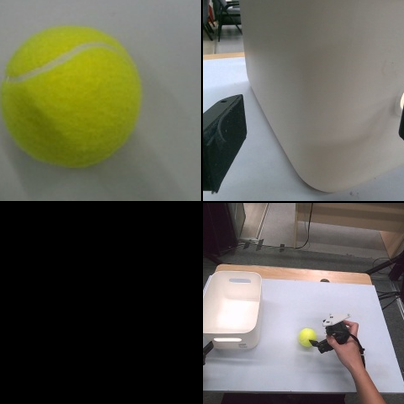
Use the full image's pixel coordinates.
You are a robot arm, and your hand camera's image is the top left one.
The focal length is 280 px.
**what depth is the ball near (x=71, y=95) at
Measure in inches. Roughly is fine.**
4 in

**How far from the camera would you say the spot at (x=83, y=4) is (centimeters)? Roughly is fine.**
21 cm

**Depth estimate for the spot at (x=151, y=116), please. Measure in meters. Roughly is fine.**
0.17 m

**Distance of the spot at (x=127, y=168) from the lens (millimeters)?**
156 mm

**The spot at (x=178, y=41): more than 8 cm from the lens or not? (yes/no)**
Yes

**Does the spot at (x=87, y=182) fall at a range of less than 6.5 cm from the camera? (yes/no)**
No

